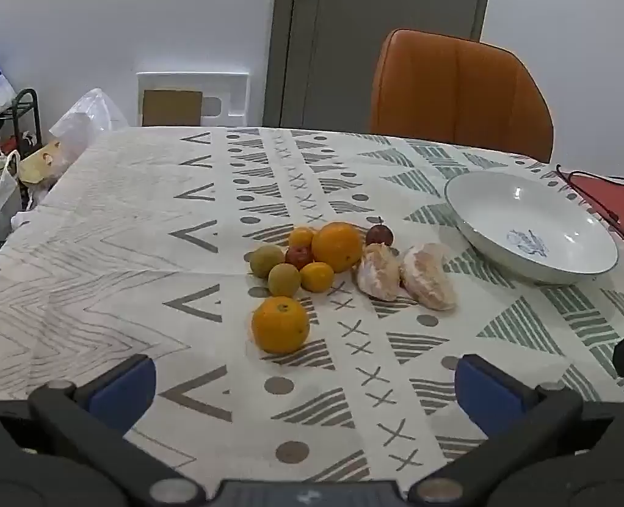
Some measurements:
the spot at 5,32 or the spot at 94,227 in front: the spot at 94,227
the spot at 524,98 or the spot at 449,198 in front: the spot at 449,198
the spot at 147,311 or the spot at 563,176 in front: the spot at 147,311
